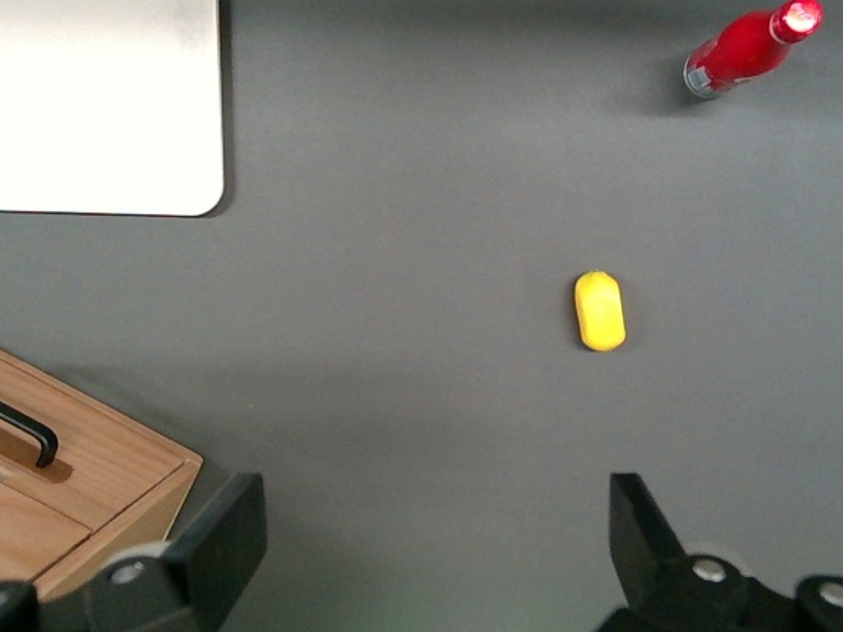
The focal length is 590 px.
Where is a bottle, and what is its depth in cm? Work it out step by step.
Location: (755, 43)
Edges: (740, 17), (767, 71)
Span in pixels = √((767 - 740)² + (71 - 17)²) = 60 px
True span ≈ 4.8 cm
Distance from the camera = focal length × true span / span in pixels = 590 × 4.8 / 60 = 47.2 cm
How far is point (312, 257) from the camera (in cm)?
62.7
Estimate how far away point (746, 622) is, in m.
0.087
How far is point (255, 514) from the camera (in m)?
0.137
